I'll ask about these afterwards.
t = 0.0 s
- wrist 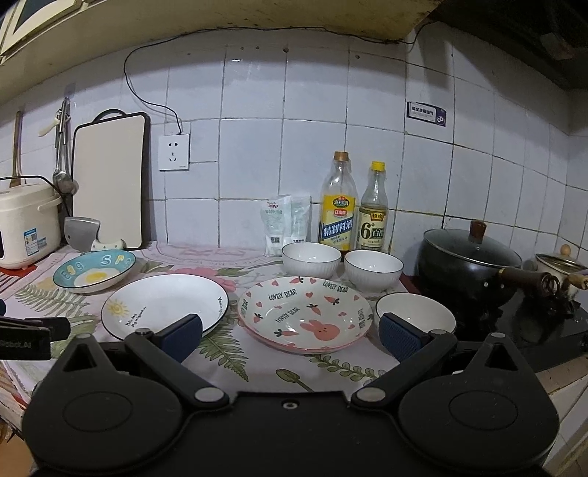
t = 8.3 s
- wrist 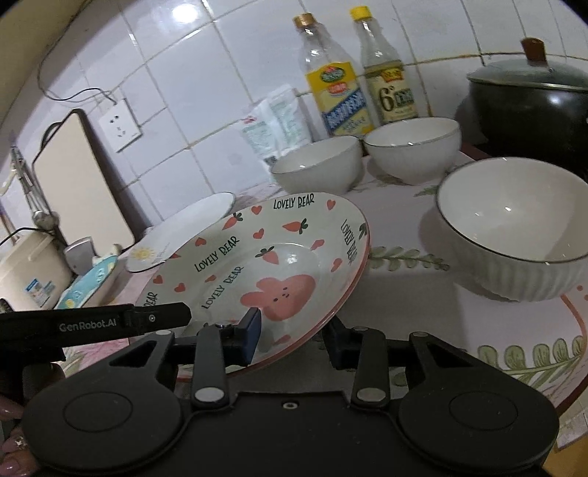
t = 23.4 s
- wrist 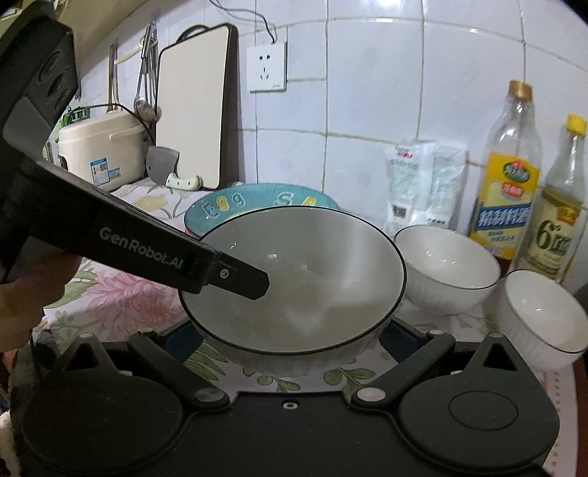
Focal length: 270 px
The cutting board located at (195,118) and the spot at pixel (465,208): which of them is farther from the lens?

cutting board located at (195,118)

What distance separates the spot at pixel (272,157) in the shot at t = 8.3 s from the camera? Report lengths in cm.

43.4

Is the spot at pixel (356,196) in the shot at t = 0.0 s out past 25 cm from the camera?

Yes

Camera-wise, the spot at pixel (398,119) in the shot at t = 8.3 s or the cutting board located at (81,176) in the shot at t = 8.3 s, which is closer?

spot at pixel (398,119) in the shot at t = 8.3 s

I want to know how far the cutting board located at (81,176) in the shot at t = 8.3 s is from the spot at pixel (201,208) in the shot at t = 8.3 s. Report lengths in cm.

34.4

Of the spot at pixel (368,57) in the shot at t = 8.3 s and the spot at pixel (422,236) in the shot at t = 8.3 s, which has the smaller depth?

spot at pixel (422,236) in the shot at t = 8.3 s

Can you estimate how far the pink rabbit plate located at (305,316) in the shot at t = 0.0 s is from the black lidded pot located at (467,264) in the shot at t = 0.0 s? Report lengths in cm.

31.6

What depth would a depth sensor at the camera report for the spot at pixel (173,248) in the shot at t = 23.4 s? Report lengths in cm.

9.8

